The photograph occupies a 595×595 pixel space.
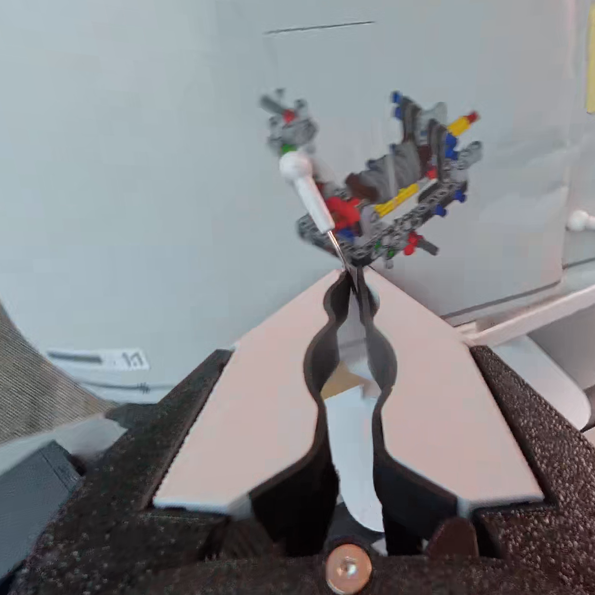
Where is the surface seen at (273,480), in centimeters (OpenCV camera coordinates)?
(-0.3, 3.1, 6.7)

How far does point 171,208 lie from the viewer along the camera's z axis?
0.457 feet

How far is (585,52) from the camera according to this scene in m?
0.147

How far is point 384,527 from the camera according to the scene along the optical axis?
0.261 meters

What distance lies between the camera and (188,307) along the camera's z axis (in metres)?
0.152

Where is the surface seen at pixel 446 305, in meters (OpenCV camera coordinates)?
(0.067, 0.004, 0.167)

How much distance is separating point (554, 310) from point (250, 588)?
0.603ft

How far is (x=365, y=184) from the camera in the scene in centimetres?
14.3

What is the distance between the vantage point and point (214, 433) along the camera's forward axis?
7.8 centimetres

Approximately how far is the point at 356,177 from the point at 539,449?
10.6cm

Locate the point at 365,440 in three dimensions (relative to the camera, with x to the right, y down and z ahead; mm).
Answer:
(57, 115, 308)

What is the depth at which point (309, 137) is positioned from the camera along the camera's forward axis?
0.443ft

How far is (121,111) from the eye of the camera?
129 millimetres

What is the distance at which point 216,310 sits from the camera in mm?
153
